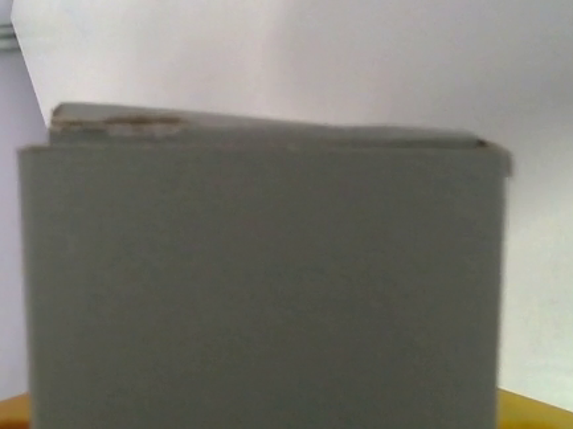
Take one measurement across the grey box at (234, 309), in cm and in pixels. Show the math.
Real size ≈ 4.5 cm
Edges: (27, 309), (499, 309)
Apparent size = 499 - 27 = 472 px
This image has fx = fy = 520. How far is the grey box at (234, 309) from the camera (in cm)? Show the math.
Depth = focal length · real size / apparent size = 520 · 4.5 / 472 = 5.0 cm
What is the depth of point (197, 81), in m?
0.328
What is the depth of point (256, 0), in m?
0.259
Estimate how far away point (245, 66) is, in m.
0.281
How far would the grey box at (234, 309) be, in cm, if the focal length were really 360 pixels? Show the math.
Depth = focal length · real size / apparent size = 360 · 4.5 / 472 = 3.4 cm
